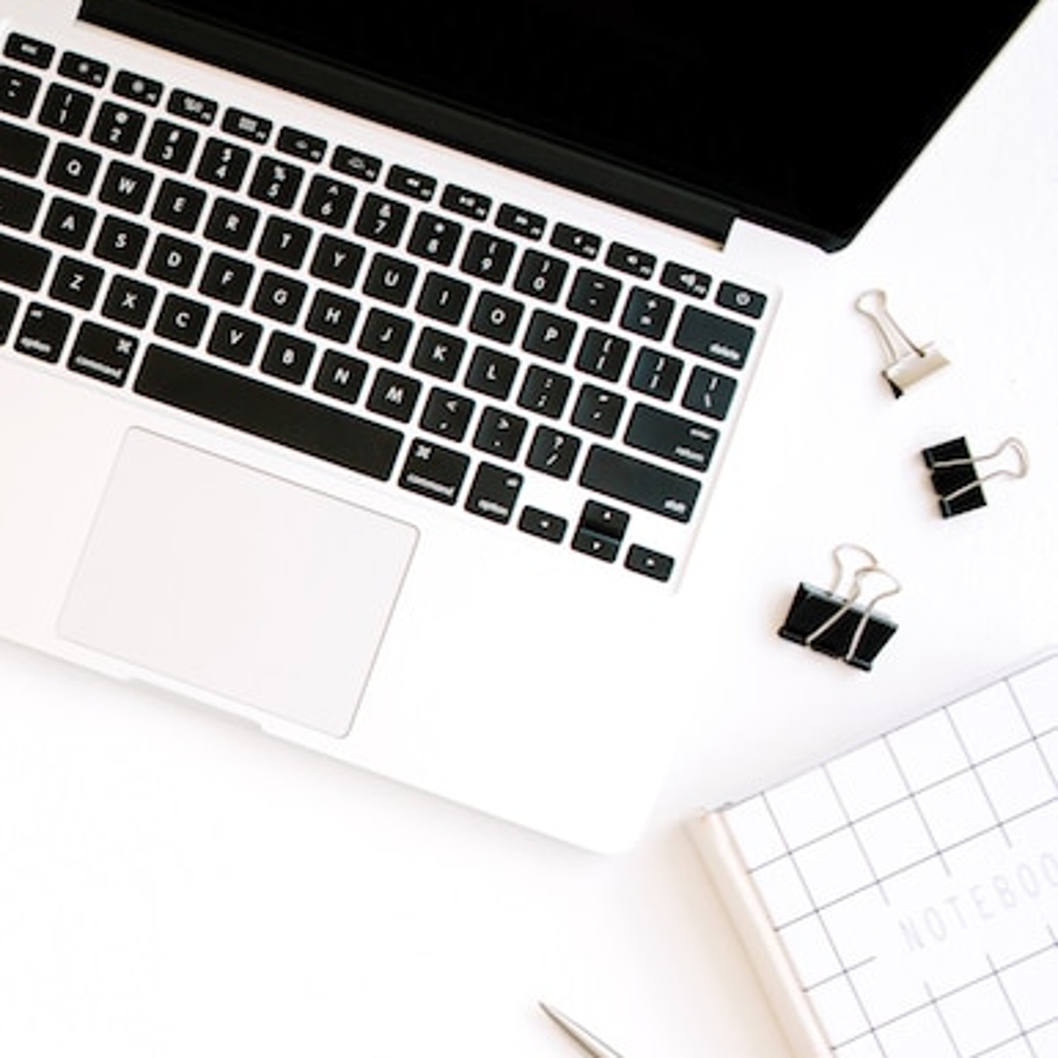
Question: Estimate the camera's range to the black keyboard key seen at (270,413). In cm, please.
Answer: 86.6

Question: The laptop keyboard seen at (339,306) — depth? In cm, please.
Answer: 86.5

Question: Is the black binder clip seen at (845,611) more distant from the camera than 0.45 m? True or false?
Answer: true

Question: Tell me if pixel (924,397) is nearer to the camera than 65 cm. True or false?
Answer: false

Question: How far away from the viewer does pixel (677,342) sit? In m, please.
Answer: 0.865

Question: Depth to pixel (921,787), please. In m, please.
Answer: 0.883

